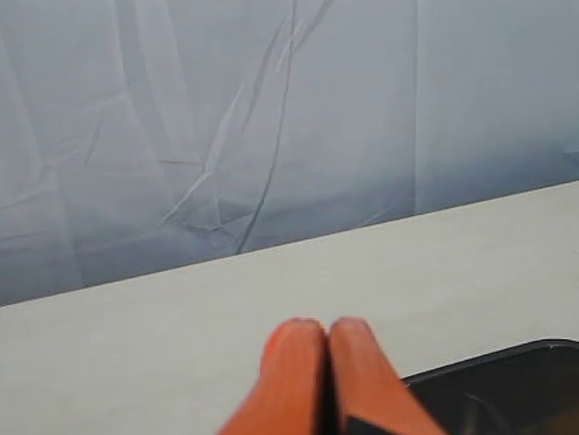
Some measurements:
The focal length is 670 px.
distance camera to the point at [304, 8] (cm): 67.6
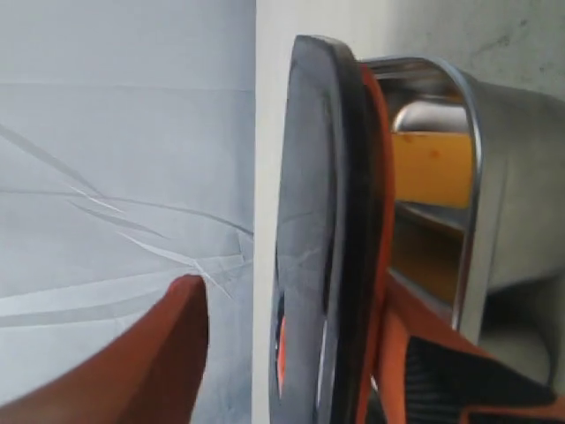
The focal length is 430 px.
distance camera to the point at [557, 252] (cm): 15.0
